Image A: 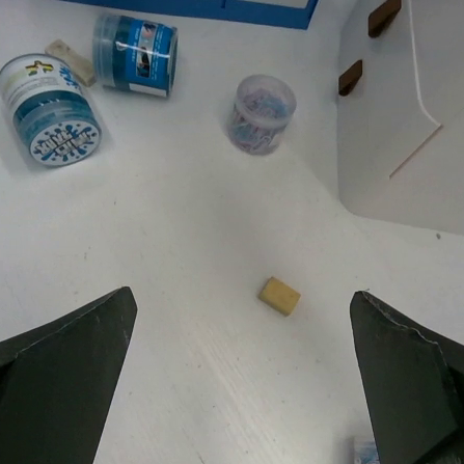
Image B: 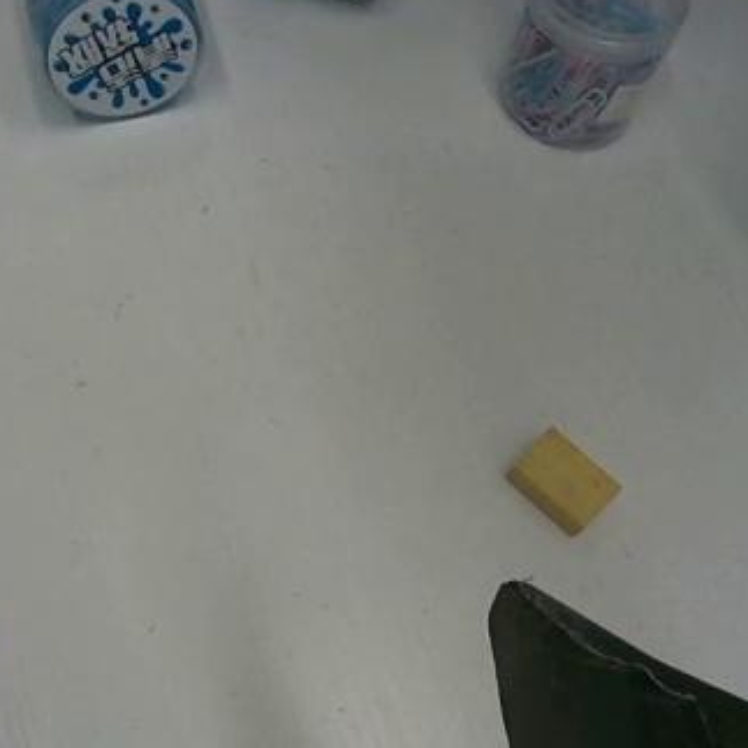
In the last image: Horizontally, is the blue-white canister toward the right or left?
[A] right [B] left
[B]
